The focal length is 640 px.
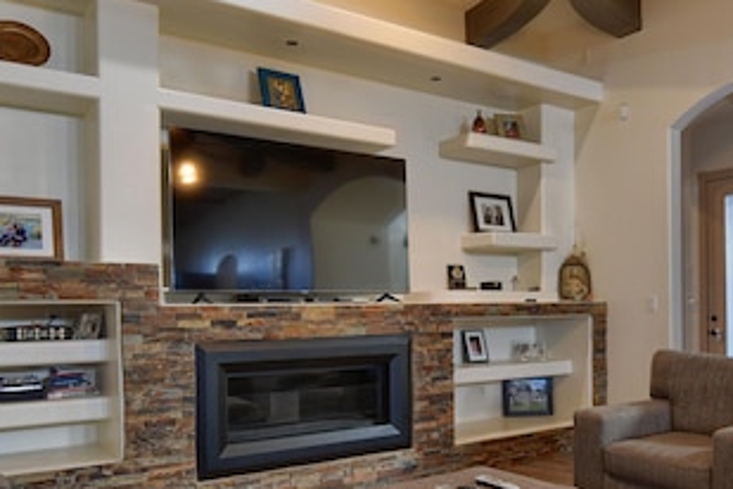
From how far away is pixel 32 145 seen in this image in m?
3.21

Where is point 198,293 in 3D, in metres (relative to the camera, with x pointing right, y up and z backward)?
(-0.85, -0.26, -3.26)

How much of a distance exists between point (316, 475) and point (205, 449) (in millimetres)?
655

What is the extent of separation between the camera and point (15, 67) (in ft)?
9.42

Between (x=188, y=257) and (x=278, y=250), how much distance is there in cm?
48

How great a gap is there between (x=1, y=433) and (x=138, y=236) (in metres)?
1.14

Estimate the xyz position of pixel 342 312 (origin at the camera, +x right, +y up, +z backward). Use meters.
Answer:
(-0.13, -0.39, -3.53)

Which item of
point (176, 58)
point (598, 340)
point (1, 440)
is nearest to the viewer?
point (1, 440)

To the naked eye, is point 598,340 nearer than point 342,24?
No

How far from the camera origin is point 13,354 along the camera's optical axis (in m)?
2.78

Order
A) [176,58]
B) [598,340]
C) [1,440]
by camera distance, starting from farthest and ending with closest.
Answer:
[598,340] > [176,58] > [1,440]

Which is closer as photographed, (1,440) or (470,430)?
(1,440)

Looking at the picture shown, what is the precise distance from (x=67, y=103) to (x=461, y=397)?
2.99m

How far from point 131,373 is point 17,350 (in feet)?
1.57

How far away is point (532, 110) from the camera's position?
4798mm

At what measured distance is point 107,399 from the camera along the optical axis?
2.96 metres

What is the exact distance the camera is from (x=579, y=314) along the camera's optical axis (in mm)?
4571

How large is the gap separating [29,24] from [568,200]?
142 inches

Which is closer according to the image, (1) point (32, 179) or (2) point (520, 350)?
(1) point (32, 179)

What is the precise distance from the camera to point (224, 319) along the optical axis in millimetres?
3196

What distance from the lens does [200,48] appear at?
11.9 ft

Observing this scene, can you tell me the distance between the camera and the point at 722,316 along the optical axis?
5192mm

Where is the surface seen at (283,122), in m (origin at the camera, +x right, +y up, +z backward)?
(-0.44, 0.64, -3.56)
